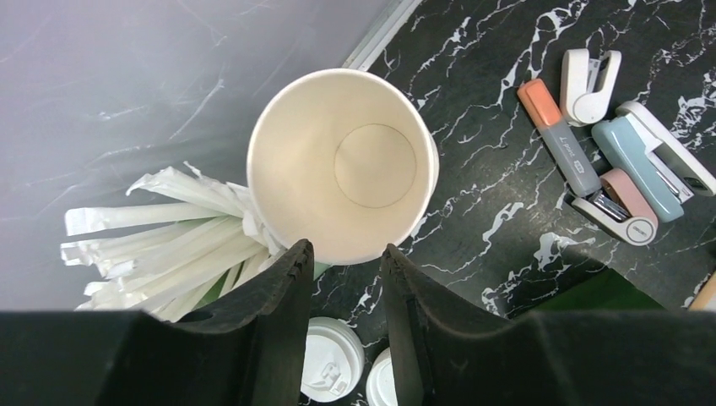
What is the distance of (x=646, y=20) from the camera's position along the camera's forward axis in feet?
1.053

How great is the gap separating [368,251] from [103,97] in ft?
0.556

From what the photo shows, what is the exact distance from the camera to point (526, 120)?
35.1cm

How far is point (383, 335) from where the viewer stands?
1.335 ft

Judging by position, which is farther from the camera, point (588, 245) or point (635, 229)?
point (588, 245)

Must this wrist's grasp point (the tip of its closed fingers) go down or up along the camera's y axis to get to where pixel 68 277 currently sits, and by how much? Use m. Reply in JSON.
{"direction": "down", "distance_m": 0.041}

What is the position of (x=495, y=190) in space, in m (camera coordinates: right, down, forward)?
(0.144, -0.016, 0.365)

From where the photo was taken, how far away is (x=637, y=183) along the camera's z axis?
12.38 inches

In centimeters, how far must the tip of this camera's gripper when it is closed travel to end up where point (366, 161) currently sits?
9.7

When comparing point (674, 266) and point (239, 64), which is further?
point (674, 266)

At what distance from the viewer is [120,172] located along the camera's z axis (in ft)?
0.839

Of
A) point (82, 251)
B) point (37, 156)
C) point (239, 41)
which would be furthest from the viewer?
point (239, 41)

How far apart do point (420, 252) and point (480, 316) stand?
31.7 cm

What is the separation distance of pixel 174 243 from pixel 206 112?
106 mm

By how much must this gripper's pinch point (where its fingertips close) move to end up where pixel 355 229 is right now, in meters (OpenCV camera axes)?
(0.004, -0.005, 0.058)

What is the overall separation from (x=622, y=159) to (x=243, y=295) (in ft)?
1.150

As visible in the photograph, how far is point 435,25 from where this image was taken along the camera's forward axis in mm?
361

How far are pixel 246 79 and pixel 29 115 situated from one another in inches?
5.89

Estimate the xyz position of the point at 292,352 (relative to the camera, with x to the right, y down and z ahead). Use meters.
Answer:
(-0.016, 0.040, 0.101)

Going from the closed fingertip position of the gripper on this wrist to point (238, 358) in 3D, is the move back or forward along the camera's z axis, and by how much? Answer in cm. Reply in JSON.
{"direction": "back", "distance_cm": 9.6}

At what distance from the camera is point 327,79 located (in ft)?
0.540

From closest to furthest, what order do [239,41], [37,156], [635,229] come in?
[37,156] → [239,41] → [635,229]

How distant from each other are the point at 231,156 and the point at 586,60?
0.340 m

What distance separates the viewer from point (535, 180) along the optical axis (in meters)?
0.355

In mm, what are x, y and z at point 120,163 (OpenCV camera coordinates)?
(-159, -29, 249)

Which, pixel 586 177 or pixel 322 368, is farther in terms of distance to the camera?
pixel 322 368

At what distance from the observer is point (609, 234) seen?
13.57 inches
